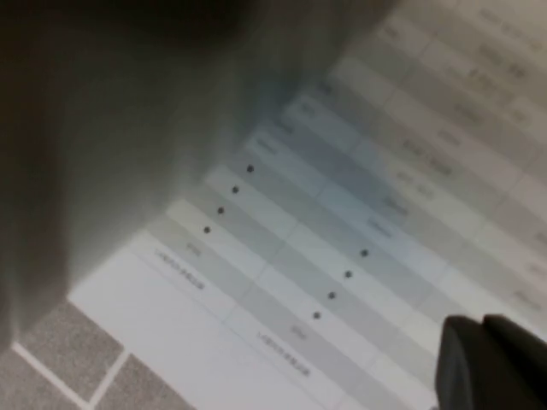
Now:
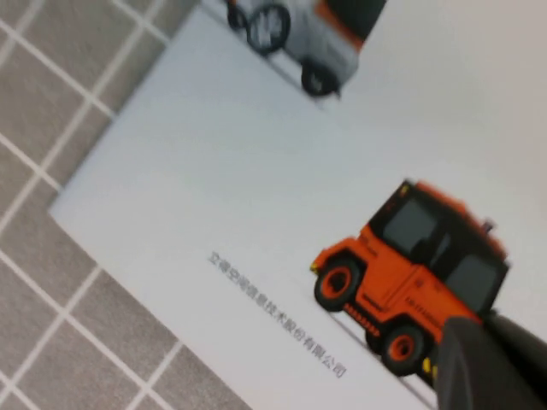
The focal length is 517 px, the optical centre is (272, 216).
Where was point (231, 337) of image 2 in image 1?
[183, 345]
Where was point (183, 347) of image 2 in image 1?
[130, 357]
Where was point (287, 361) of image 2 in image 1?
[253, 371]
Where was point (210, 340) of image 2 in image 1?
[159, 349]
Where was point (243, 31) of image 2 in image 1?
out of view
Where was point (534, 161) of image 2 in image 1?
out of view
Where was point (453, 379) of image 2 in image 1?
on the gripper
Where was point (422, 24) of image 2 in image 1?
out of view
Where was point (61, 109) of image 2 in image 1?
out of view
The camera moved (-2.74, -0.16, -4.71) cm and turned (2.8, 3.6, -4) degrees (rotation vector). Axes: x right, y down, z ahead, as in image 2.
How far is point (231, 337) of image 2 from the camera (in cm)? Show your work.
In image 1: (183, 345)
Lens distortion: small
Corrected for the turn = (183, 345) rotated by (-2.8, -3.6, 4) degrees = (138, 366)
Parallax in x = 138 − 231 = -93 px
Pixels from centre = 138 − 272 = -134 px
Depth = (focal length × move right − pixels from centre × move ahead) ÷ parallax = (517 × (-2.74) − (-134) × (-4.71)) ÷ (-93) = (-1416.58 − 631.14) ÷ (-93) = -2047.72 ÷ (-93) = 22.0 cm
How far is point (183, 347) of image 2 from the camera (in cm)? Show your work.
In image 1: (130, 357)
Lens distortion: small
Corrected for the turn = (130, 357) rotated by (-2.8, -3.6, 4) degrees = (81, 376)
Parallax in x = 81 − 183 = -102 px
Pixels from centre = 81 − 272 = -191 px
Depth = (focal length × move right − pixels from centre × move ahead) ÷ parallax = (517 × (-2.74) − (-191) × (-4.71)) ÷ (-102) = (-1416.58 − 899.61) ÷ (-102) = -2316.19 ÷ (-102) = 22.7 cm
